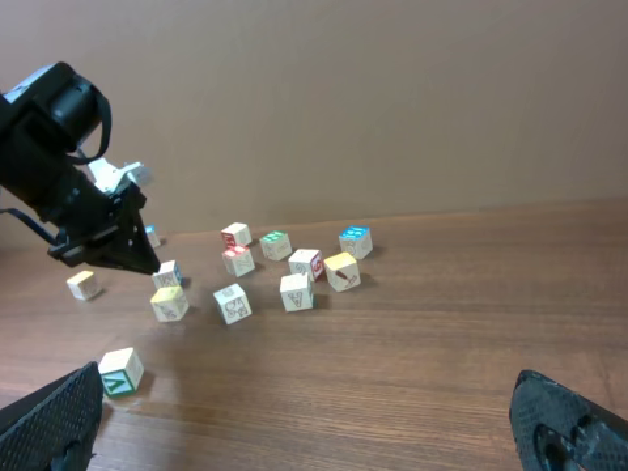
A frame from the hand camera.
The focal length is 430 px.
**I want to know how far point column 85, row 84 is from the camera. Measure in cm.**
approx. 40.7 cm

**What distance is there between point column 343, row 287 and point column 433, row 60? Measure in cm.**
approx. 29.7 cm

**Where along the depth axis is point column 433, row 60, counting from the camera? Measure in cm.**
approx. 51.9 cm

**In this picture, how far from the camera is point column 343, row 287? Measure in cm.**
approx. 47.5 cm

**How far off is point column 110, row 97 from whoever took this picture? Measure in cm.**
approx. 67.1 cm

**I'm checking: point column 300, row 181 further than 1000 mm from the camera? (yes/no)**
no

